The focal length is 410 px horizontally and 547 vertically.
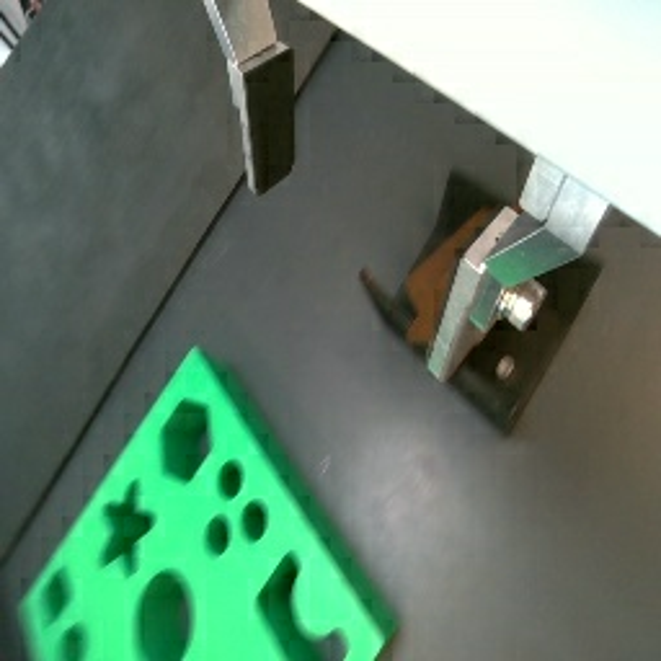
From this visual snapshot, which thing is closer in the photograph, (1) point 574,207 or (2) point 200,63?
(1) point 574,207

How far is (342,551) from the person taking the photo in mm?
300

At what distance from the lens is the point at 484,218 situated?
302 millimetres

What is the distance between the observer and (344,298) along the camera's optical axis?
1.211 ft

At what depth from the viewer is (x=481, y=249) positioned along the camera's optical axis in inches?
4.12

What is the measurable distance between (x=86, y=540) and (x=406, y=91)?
1.411 feet

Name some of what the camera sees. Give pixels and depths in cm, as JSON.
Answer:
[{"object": "fixture", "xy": [491, 349], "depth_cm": 30.6}]

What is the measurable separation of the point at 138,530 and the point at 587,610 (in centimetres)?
34.7

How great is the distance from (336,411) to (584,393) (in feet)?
0.607

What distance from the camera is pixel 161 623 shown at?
33.0 centimetres

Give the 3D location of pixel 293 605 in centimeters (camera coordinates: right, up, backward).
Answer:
(-2.3, -15.9, -31.3)

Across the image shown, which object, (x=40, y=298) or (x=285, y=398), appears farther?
(x=40, y=298)

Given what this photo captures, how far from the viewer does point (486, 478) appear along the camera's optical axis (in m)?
0.293

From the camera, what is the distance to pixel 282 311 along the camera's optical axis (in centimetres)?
39.0

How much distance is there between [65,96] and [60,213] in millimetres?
83

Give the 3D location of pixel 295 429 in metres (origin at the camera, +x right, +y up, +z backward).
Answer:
(-0.024, -0.063, -0.355)

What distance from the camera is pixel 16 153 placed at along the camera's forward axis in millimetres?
381

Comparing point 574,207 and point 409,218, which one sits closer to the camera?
point 574,207
